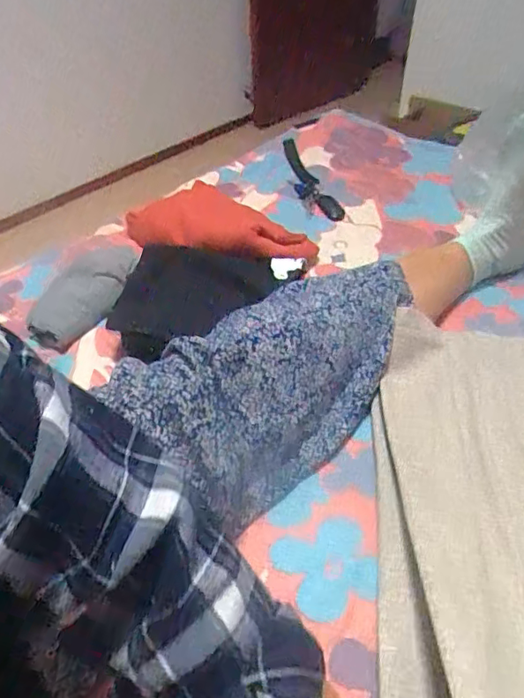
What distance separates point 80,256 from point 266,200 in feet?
1.031

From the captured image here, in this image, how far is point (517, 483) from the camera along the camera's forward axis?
1.625 ft

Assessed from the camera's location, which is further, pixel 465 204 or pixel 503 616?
pixel 465 204

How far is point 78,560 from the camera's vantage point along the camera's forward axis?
0.212 meters

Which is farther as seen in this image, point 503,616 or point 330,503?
point 330,503

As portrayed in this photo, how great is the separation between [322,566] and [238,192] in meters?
0.635

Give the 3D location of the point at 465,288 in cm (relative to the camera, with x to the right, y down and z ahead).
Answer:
(27.9, -8.3, 73.6)

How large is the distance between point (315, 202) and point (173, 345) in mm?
460

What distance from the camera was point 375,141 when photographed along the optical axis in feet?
3.249

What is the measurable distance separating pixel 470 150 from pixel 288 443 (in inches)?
21.93

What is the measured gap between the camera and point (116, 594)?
235 millimetres

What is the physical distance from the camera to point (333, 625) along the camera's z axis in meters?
0.447

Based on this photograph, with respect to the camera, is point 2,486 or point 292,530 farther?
point 292,530

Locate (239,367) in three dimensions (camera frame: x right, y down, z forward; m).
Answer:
(-0.020, 0.017, 0.488)

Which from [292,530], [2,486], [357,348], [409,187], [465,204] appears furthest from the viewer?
[409,187]

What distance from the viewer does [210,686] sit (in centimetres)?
23.9

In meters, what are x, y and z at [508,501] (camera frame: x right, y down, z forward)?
(0.219, 0.135, 0.476)

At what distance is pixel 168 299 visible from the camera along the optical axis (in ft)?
2.181

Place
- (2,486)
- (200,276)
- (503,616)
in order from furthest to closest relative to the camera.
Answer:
1. (200,276)
2. (503,616)
3. (2,486)

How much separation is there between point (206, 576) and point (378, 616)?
25.1cm

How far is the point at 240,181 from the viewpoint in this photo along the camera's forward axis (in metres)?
0.933

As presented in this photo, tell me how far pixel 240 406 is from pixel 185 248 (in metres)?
0.316

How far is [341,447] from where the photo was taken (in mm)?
549
